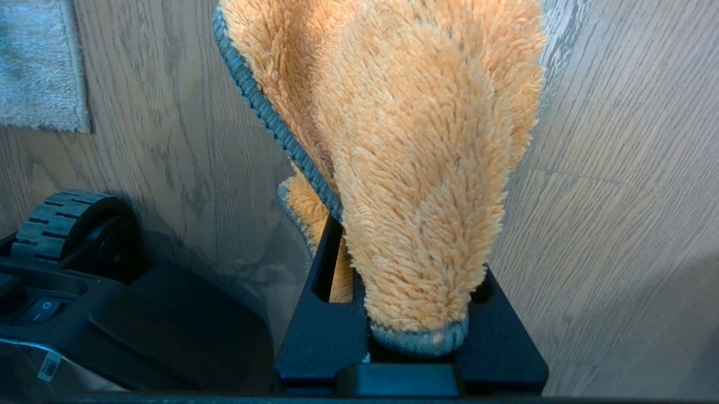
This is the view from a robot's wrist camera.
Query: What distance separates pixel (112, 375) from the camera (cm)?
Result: 29.3 cm
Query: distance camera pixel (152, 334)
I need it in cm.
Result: 35.4 cm
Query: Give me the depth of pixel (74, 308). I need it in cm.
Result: 32.0 cm
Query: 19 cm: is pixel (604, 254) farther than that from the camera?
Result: yep
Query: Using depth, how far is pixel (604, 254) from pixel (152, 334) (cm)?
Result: 52.0 cm
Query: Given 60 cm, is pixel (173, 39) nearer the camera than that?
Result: yep
